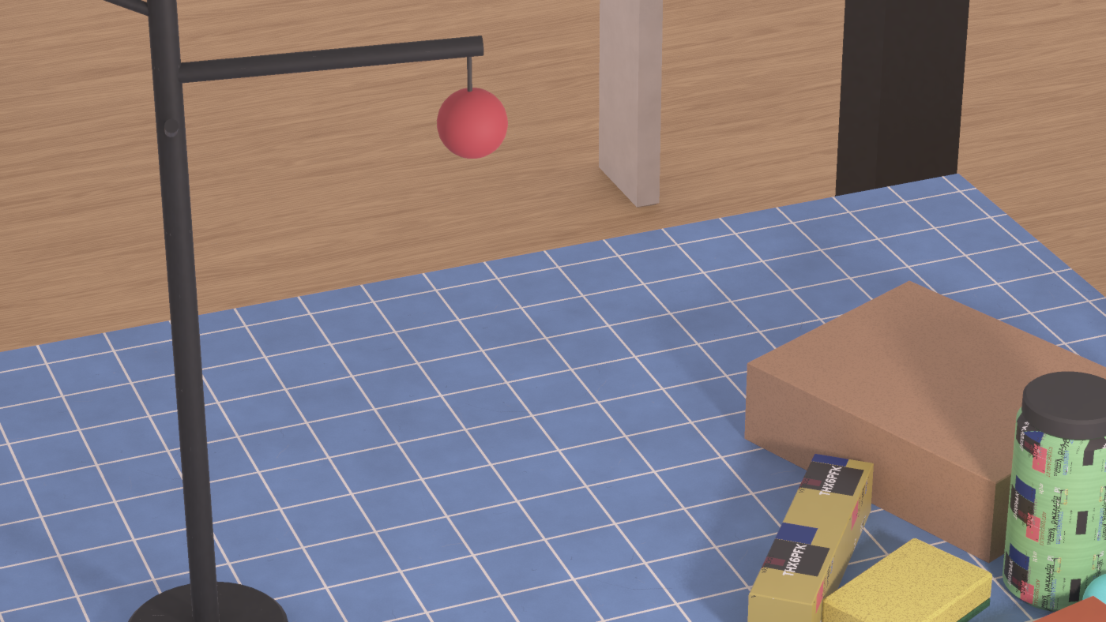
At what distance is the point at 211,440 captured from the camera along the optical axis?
212.2 centimetres

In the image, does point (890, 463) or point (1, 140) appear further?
point (1, 140)

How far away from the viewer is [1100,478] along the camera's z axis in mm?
1875

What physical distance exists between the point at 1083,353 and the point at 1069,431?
15.14 inches

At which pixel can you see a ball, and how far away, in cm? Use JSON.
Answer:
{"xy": [472, 123], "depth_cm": 172.7}

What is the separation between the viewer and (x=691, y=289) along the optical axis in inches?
91.50

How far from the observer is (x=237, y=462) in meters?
2.096

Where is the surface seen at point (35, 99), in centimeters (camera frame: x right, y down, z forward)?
(-81.2, -33.1, 456.0)

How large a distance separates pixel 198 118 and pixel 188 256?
2.777 metres

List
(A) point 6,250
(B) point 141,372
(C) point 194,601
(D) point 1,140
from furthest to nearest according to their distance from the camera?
1. (D) point 1,140
2. (A) point 6,250
3. (B) point 141,372
4. (C) point 194,601

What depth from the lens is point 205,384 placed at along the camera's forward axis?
2194 millimetres

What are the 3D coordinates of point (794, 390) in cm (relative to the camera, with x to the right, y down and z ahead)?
(17.1, 5.6, 206.4)

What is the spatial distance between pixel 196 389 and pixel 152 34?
9.39 inches

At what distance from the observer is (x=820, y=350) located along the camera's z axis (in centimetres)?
210.6

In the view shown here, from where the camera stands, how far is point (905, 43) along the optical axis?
343.7 cm

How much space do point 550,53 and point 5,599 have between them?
9.386 feet

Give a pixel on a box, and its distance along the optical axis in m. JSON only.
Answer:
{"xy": [814, 541], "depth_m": 1.930}

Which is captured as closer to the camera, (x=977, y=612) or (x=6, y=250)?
(x=977, y=612)

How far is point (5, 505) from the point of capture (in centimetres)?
204.5
